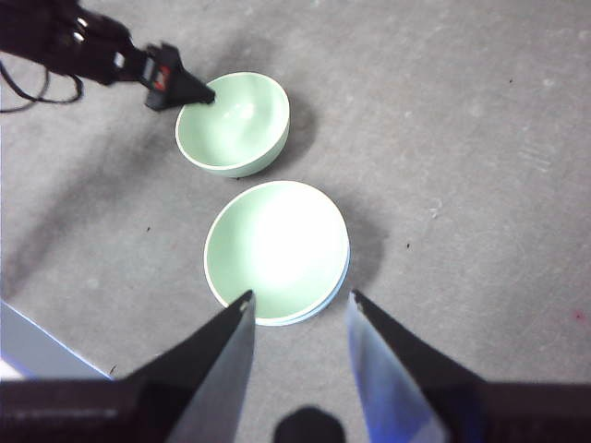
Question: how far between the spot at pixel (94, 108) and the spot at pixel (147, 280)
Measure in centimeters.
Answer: roughly 29.8cm

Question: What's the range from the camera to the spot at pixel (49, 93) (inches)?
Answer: roughly 25.4in

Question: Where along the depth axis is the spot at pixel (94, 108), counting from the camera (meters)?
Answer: roughly 0.612m

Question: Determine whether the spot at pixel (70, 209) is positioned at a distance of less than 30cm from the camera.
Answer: no

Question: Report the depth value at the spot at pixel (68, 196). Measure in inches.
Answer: roughly 21.6in

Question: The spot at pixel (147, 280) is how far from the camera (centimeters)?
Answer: roughly 47.4cm

